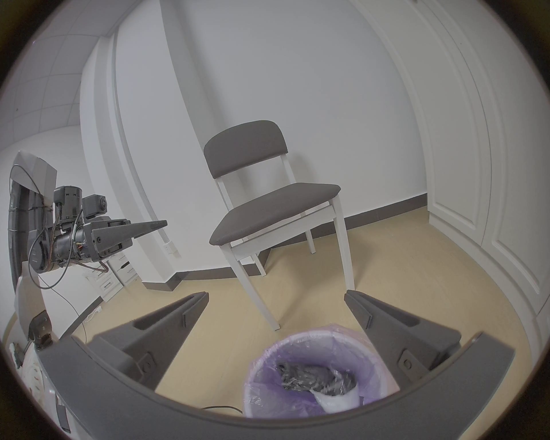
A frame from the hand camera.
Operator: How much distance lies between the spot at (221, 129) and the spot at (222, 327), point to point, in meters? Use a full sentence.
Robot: In the real scene, the spot at (221, 129) and the spot at (222, 327) are separated by 1.131 m, point to point.
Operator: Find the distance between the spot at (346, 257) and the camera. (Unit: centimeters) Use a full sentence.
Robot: From the viewpoint of this photo, the spot at (346, 257) is 46.8 cm away.
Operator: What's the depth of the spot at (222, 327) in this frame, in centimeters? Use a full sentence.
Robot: The distance from the camera to the spot at (222, 327) is 57.9 cm.
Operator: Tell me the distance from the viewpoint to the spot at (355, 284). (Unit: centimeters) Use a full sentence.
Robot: From the viewpoint of this photo, the spot at (355, 284) is 55.1 cm away.
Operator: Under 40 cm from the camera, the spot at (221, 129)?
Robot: Nope
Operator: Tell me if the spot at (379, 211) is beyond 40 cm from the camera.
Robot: Yep
